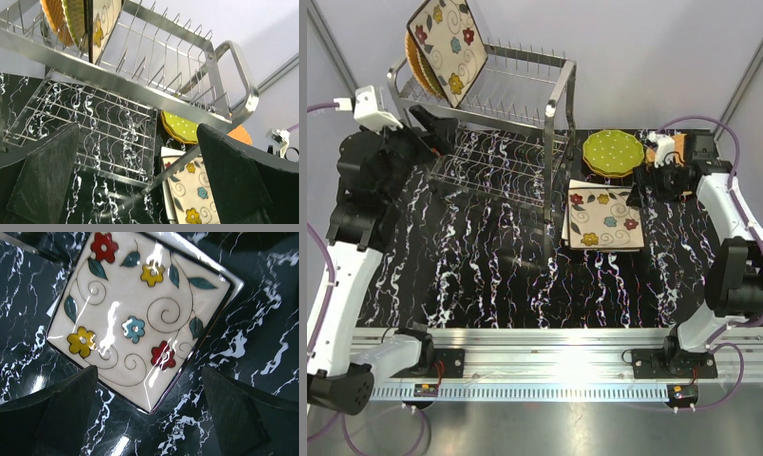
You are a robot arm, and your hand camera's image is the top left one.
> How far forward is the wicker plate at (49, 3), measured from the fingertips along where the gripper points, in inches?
About 7.1 inches.
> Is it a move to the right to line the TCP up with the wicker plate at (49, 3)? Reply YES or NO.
NO
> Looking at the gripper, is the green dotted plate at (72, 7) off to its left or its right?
Going by the photo, left.
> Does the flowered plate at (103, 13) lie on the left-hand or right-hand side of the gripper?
It's left for the flowered plate at (103, 13).
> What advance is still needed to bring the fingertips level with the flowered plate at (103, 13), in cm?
Approximately 24.5 centimetres.
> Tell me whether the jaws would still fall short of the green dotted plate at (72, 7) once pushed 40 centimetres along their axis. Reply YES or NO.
NO
